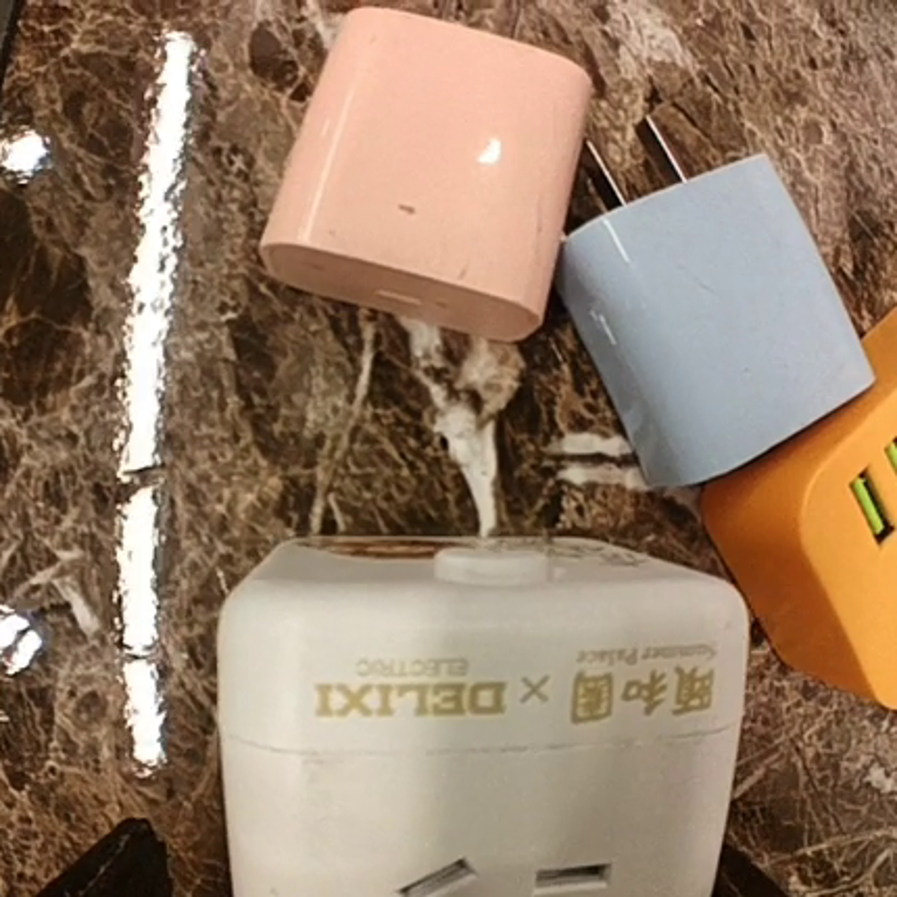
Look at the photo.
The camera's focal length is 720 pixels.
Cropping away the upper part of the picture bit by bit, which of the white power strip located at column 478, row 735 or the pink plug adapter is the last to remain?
the white power strip
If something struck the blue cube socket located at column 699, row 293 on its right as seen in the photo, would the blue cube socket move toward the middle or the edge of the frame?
the middle
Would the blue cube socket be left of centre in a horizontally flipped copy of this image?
yes
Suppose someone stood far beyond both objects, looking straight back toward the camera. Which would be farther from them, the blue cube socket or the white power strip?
the white power strip
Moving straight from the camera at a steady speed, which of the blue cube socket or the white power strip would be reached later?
the blue cube socket
